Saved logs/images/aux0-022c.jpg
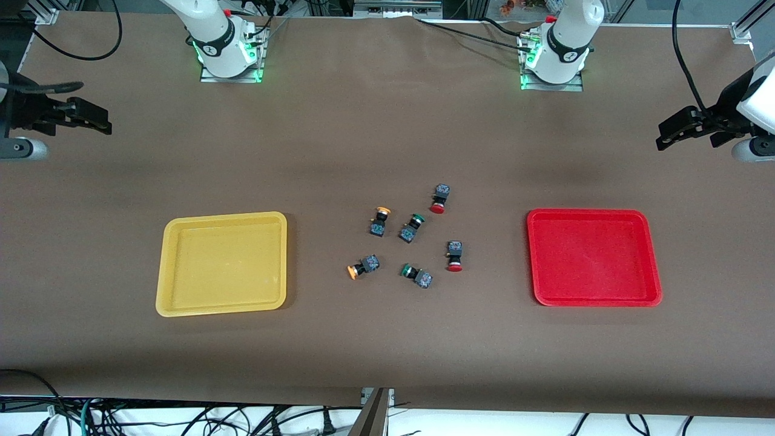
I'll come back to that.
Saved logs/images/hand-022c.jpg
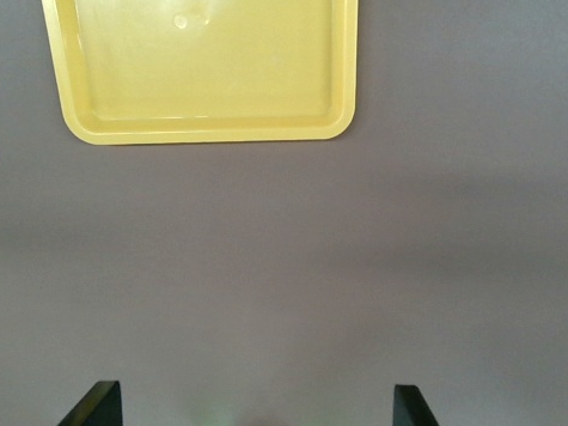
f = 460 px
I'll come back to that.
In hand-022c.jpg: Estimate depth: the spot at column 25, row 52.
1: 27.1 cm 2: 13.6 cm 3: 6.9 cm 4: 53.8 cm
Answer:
4
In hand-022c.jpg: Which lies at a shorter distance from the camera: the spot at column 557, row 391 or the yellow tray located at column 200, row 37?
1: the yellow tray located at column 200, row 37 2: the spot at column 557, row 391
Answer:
1
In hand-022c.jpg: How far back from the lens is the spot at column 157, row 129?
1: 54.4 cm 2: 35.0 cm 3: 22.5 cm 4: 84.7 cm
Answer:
1
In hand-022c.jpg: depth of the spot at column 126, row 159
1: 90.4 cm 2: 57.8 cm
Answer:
2
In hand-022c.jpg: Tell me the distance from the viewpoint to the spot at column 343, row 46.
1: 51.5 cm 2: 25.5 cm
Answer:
1
